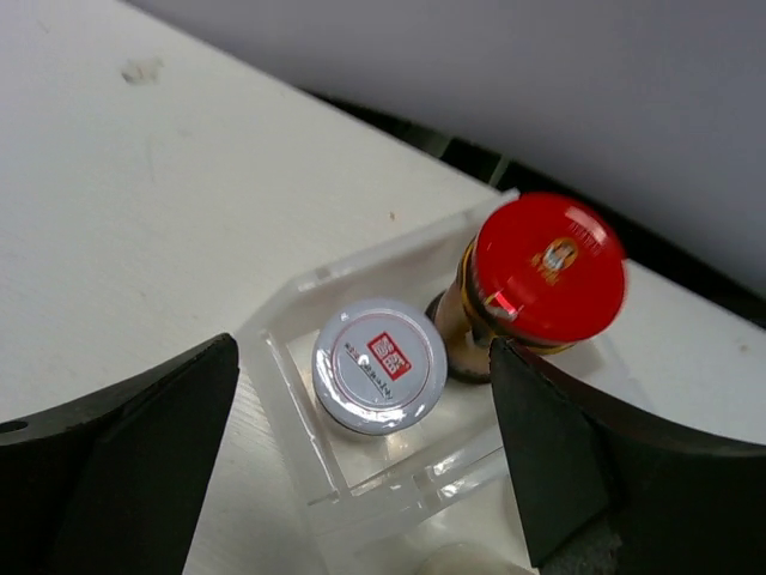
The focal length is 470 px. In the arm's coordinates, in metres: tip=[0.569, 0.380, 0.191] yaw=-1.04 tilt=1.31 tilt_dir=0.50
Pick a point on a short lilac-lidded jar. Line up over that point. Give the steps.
Short lilac-lidded jar: pixel (378, 365)
Where the gripper would land: (354, 389)
Offset right in the picture ≈ 0.011 m
Offset up in the picture ≈ 0.011 m
Picture right, in the arm's axes = (cos(yaw), sin(yaw)) = (cos(-1.04), sin(-1.04)) = (0.506, -0.862)
Picture up, in the arm's axes = (-sin(yaw), cos(yaw)) = (0.862, 0.506)
Move = offset right * picture right + offset up * picture up = 0.011 * (0.506, -0.862) + 0.011 * (0.862, 0.506) = (0.015, -0.004) m
New position = tip + move = (0.569, 0.380) + (0.015, -0.004) = (0.584, 0.376) m
Length of the move = sqrt(0.015^2 + (-0.004)^2) = 0.016 m
Lined up before moving (within 0.02 m)? 0.016 < 0.02, so yes
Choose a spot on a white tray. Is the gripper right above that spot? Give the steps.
White tray: pixel (283, 314)
Where the gripper would land: (354, 389)
Offset right in the picture ≈ -0.037 m
Offset up in the picture ≈ 0.045 m
Picture right, in the arm's axes = (cos(yaw), sin(yaw)) = (cos(-1.04), sin(-1.04)) = (0.506, -0.862)
Picture up, in the arm's axes = (-sin(yaw), cos(yaw)) = (0.862, 0.506)
Move = offset right * picture right + offset up * picture up = -0.037 * (0.506, -0.862) + 0.045 * (0.862, 0.506) = (0.020, 0.055) m
New position = tip + move = (0.569, 0.380) + (0.020, 0.055) = (0.589, 0.435) m
Length of the move = sqrt(0.020^2 + 0.055^2) = 0.059 m
Lined up (within 0.02 m)? 0.059 >= 0.02, so no
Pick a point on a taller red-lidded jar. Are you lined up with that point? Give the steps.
Taller red-lidded jar: pixel (545, 270)
Where the gripper would land: (354, 389)
Offset right in the picture ≈ 0.074 m
Offset up in the picture ≈ 0.041 m
Picture right, in the arm's axes = (cos(yaw), sin(yaw)) = (cos(-1.04), sin(-1.04)) = (0.506, -0.862)
Picture up, in the arm's axes = (-sin(yaw), cos(yaw)) = (0.862, 0.506)
Move = offset right * picture right + offset up * picture up = 0.074 * (0.506, -0.862) + 0.041 * (0.862, 0.506) = (0.073, -0.043) m
New position = tip + move = (0.569, 0.380) + (0.073, -0.043) = (0.642, 0.337) m
Length of the move = sqrt(0.073^2 + (-0.043)^2) = 0.085 m
Lined up (within 0.02 m)? 0.085 >= 0.02, so no
